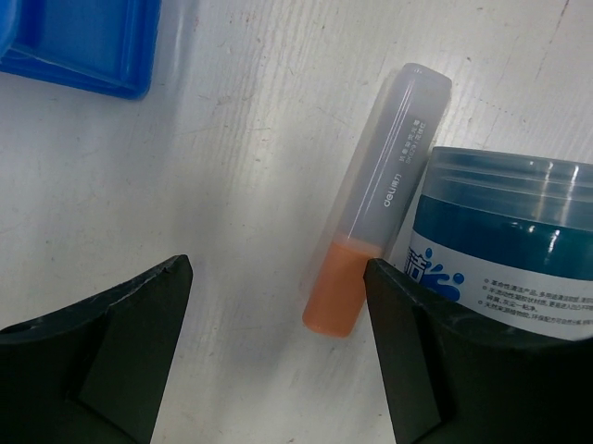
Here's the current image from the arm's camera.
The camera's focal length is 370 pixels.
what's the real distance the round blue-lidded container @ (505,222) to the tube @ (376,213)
About 62 mm, straight-line.

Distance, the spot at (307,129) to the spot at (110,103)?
About 87 mm apart.

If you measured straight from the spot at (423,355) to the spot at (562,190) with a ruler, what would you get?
I'd say 62 mm.

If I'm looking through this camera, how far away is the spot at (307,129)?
Maybe 157 mm.

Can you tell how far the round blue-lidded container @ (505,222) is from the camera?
Close to 105 mm.

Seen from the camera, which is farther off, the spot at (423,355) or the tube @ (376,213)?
The farther one is the tube @ (376,213).

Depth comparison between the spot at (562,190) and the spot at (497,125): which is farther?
the spot at (497,125)

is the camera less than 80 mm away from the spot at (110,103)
Nope.

